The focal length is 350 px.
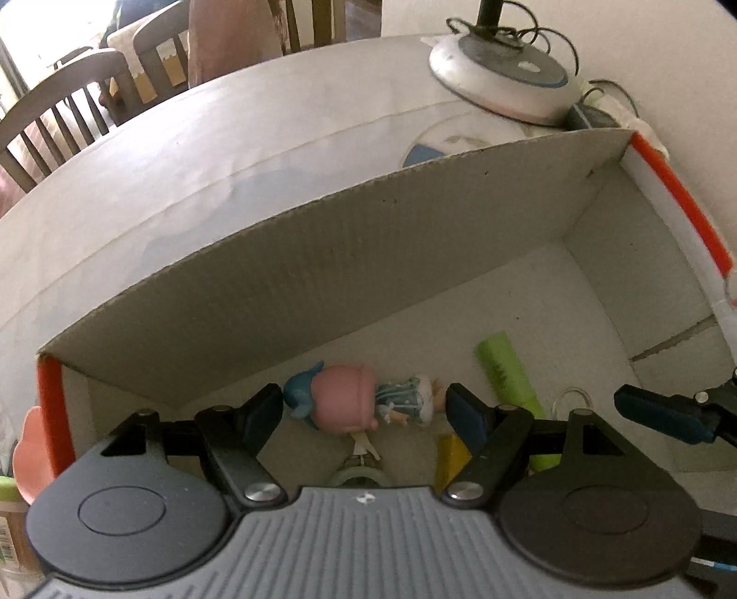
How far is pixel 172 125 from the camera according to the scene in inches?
10.50

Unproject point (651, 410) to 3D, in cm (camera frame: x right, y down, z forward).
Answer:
(12.9, 5.0, 11.1)

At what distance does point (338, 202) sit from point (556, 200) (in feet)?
0.40

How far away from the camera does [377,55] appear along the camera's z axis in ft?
1.03

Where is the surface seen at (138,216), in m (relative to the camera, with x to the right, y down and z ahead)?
(-0.180, -0.067, 0.223)

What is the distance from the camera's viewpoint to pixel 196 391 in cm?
15.4

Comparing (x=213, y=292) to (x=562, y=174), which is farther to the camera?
(x=562, y=174)

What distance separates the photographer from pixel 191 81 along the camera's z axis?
1.927 feet

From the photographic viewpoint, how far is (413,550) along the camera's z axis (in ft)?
0.15

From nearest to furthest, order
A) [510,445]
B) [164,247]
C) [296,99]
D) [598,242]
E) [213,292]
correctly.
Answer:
[510,445] → [213,292] → [598,242] → [164,247] → [296,99]

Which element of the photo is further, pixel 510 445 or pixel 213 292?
pixel 213 292

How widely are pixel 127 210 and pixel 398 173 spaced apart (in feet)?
0.81

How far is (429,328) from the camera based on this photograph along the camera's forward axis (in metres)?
0.18

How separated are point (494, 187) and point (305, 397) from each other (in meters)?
0.12

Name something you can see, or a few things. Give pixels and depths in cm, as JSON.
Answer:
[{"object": "pink-hatted figurine", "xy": [357, 404], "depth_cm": 13.9}, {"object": "shared cardboard box", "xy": [322, 258], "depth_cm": 11.5}]

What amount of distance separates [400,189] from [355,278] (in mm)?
45

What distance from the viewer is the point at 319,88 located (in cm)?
28.4

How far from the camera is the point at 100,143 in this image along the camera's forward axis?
0.875 feet
